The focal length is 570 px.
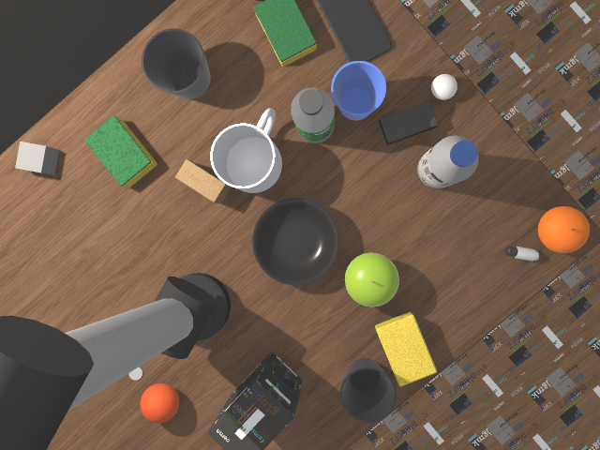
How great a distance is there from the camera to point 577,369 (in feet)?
5.317

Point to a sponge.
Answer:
(405,349)

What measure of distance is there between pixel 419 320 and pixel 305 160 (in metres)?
0.294

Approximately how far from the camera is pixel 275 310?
0.861m

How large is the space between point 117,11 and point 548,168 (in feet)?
4.043

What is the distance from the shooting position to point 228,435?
699 mm

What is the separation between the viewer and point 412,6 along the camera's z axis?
5.428 ft

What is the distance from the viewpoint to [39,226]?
34.86 inches

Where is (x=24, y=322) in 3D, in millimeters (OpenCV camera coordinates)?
(-193, 69, 399)

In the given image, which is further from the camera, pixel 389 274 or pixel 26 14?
pixel 26 14

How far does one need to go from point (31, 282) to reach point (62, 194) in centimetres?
14.6

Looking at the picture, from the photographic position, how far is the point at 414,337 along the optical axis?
0.809m

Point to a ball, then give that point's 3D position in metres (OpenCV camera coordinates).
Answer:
[159, 403], at (-0.202, 0.257, 0.817)

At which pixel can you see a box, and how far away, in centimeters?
[408,123], 82.6 centimeters

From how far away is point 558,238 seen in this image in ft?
2.560

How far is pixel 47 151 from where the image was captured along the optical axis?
0.850 metres

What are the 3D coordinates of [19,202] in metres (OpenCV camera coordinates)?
(-0.440, -0.036, 0.888)

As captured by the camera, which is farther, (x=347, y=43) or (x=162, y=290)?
(x=347, y=43)

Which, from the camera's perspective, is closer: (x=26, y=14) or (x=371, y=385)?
(x=371, y=385)

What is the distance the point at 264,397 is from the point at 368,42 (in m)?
0.526

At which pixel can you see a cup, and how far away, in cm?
[367,392], 84.4 cm
